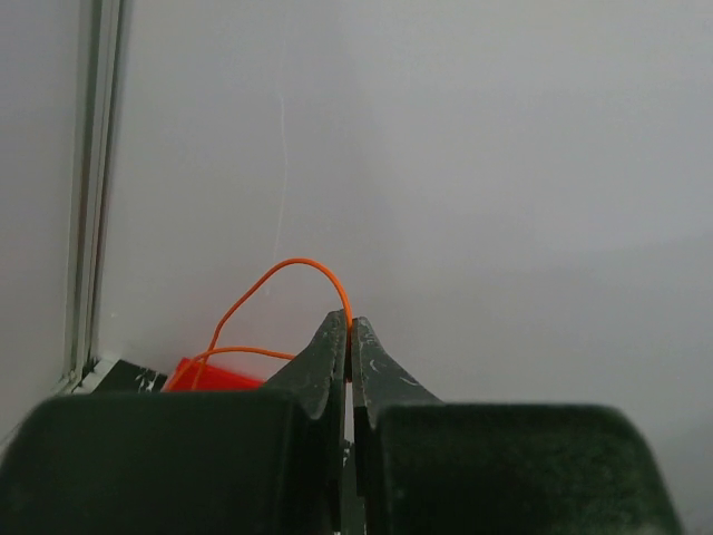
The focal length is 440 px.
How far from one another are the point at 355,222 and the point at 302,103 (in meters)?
0.143

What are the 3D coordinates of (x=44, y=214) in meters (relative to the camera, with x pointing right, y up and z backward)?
(-0.341, 0.062, -0.466)

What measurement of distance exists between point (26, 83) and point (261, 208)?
0.241 metres

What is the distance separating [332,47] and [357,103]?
56mm

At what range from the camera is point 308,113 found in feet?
1.480

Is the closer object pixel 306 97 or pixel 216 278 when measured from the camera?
pixel 306 97

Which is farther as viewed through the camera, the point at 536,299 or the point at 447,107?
the point at 536,299

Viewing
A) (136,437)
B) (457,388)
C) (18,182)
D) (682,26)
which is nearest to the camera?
(136,437)

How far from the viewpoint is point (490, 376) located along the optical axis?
618mm

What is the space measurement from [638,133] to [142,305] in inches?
25.32

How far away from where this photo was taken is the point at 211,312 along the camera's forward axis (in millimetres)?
606

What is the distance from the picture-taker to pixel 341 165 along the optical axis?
477 mm

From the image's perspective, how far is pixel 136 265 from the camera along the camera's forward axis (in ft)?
1.901

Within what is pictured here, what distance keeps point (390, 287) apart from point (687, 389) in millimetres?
442

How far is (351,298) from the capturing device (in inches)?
22.37

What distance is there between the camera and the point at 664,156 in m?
0.435

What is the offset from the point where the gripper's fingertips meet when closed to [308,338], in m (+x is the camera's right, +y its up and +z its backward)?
(-0.068, -0.074, -0.461)

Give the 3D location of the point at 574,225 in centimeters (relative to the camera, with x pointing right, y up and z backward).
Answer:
(24.2, 5.1, -48.3)

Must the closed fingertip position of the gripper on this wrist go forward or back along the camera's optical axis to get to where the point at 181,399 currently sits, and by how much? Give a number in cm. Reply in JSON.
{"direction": "back", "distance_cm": 10.7}

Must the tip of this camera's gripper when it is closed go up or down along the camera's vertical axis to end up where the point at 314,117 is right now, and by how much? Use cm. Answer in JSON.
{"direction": "up", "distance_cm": 18.0}

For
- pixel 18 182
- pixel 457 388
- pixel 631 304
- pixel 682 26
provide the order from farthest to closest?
pixel 457 388
pixel 631 304
pixel 18 182
pixel 682 26

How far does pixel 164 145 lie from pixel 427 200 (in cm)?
30.3

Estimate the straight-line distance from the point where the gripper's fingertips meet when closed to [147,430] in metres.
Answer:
0.116

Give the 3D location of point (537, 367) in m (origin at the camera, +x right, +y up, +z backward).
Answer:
(0.249, -0.133, -0.600)

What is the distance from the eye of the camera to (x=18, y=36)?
35.3 centimetres

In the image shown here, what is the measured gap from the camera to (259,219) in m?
0.522

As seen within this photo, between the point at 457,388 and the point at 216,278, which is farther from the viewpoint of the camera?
the point at 457,388
